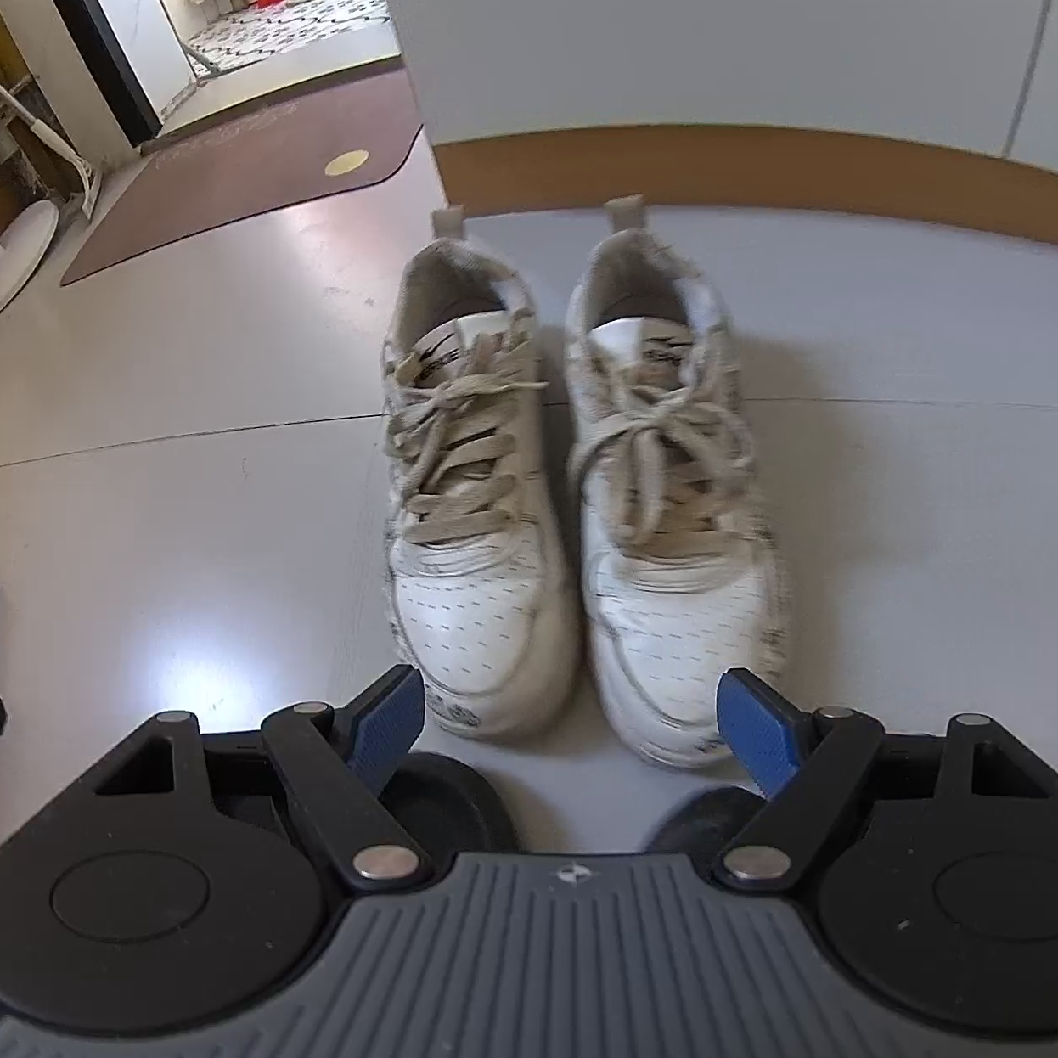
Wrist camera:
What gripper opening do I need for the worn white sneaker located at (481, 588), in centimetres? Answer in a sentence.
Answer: The width of the worn white sneaker located at (481, 588) is 7.7 centimetres.
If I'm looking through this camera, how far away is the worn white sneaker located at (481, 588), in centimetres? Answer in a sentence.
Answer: The worn white sneaker located at (481, 588) sits 29.4 centimetres from the camera.
